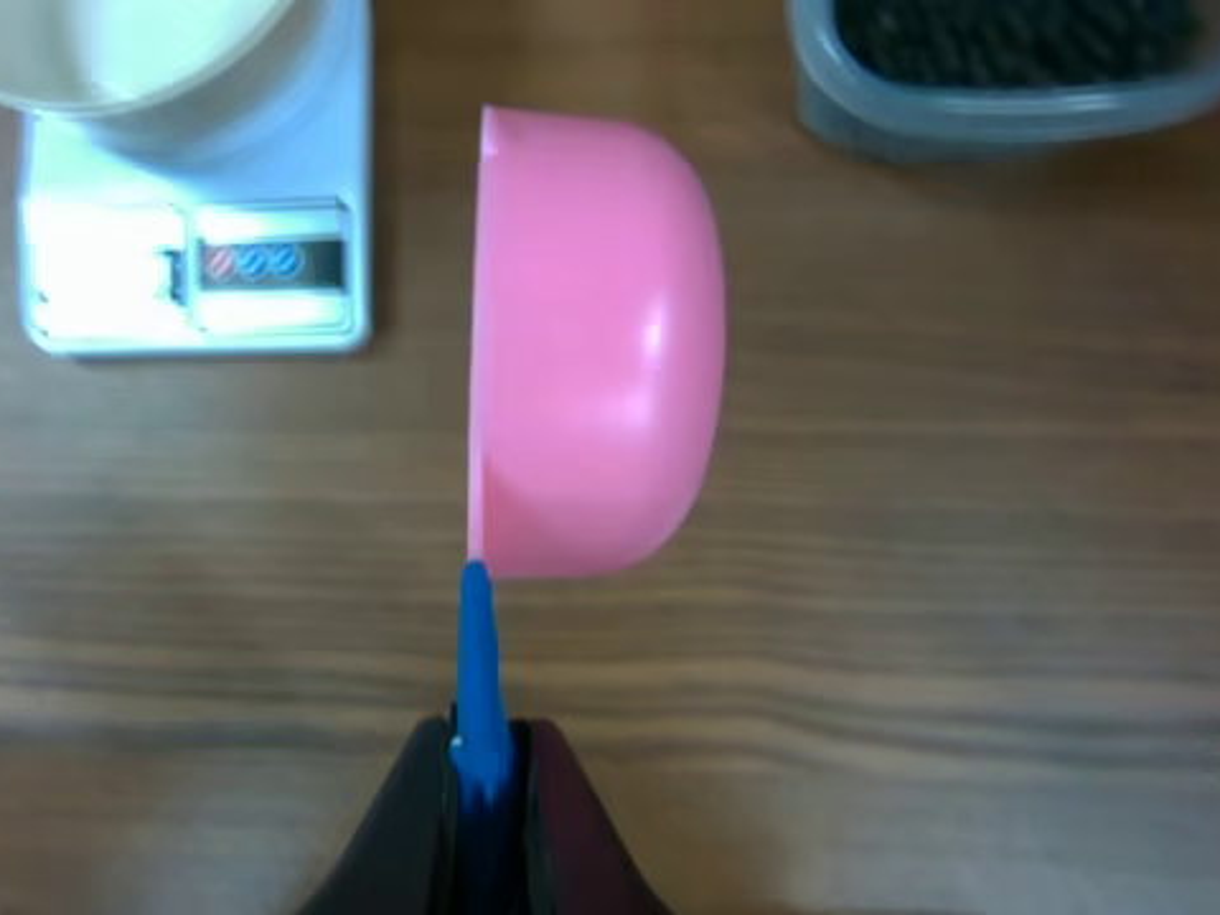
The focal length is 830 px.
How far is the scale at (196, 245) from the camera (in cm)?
37.2
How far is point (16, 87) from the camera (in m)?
0.310
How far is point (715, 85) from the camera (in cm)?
36.8
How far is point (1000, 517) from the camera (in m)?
0.347
